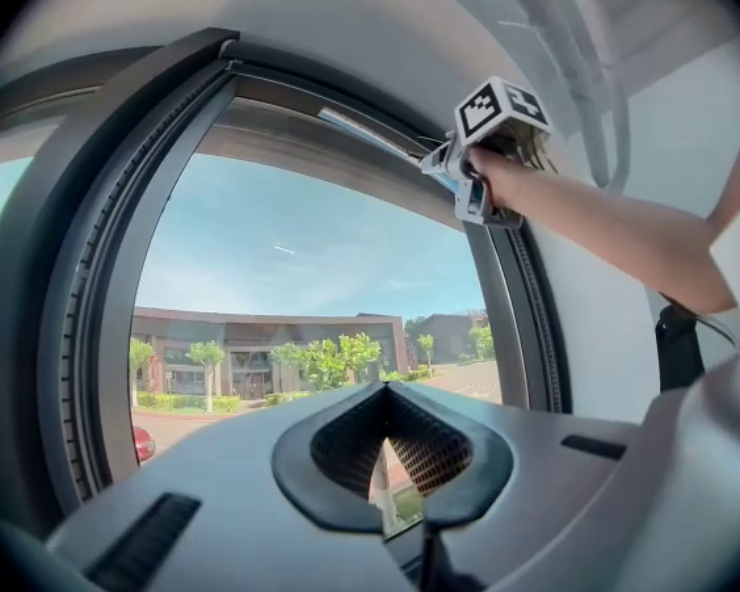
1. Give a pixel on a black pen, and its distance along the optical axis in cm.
No black pen in view, so I can't say.
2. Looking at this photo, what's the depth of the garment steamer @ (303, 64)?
I'd need a view that shows the garment steamer, and this one doesn't.
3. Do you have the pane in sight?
yes
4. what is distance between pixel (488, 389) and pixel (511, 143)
It comes to 68.4 cm.
